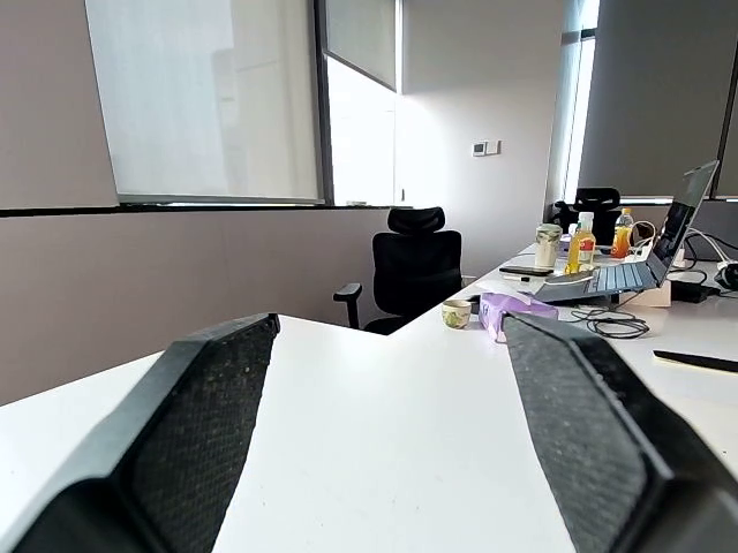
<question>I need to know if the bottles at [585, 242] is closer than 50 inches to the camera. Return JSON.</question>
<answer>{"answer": true}</answer>
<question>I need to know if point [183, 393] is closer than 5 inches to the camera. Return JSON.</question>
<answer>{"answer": true}</answer>
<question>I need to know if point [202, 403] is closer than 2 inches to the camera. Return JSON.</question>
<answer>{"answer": false}</answer>
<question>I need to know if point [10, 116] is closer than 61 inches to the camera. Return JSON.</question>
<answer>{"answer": true}</answer>
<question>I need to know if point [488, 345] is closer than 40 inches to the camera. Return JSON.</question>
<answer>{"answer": true}</answer>
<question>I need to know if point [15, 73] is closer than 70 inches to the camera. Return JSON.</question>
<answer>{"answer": true}</answer>
